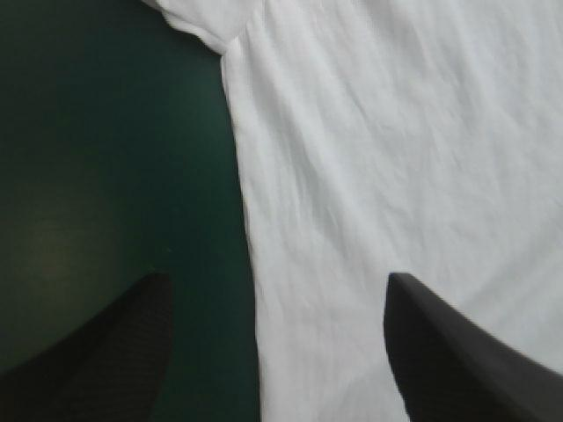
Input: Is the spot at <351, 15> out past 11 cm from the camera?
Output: yes
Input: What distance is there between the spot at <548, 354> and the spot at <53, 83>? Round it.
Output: 31 cm
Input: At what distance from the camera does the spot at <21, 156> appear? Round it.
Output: 23 cm
